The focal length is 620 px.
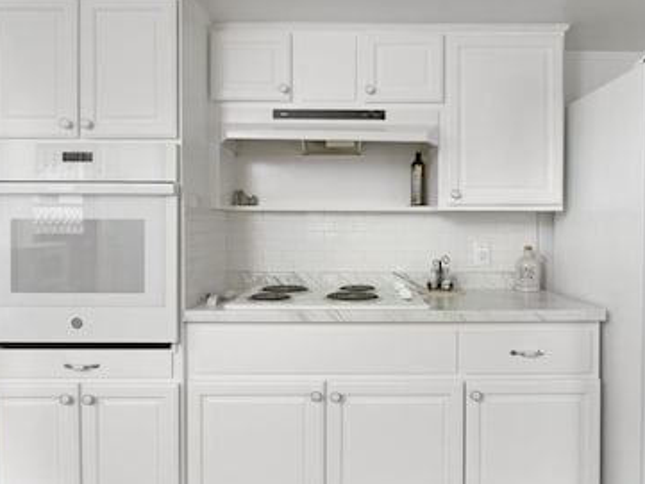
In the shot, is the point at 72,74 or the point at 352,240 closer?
the point at 72,74

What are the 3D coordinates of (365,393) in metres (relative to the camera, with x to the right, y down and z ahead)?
(0.17, 0.60, 2.44)

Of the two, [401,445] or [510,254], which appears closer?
[401,445]

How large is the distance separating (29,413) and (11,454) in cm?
17

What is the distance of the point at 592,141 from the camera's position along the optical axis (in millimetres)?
2565

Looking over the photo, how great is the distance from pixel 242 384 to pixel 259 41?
4.92ft

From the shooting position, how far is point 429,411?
95.8 inches

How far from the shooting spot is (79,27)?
2413mm

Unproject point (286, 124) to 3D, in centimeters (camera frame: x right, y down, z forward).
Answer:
(-15, -52, 274)

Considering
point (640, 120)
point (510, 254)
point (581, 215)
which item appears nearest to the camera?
point (640, 120)

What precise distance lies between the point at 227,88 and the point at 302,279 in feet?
3.33

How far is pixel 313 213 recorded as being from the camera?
3187mm

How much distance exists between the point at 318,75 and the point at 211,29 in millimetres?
529

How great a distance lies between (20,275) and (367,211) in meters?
1.53

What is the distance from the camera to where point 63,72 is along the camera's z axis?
2425mm

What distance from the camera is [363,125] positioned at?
8.96ft

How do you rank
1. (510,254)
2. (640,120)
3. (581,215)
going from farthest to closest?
(510,254) → (581,215) → (640,120)

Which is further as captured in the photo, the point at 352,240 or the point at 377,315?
the point at 352,240

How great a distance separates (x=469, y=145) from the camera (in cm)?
281

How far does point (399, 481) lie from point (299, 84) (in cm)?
173

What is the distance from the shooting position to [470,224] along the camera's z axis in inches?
126

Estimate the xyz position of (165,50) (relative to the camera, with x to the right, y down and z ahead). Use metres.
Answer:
(-0.60, -0.74, 2.41)

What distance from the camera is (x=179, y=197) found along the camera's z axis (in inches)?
96.3
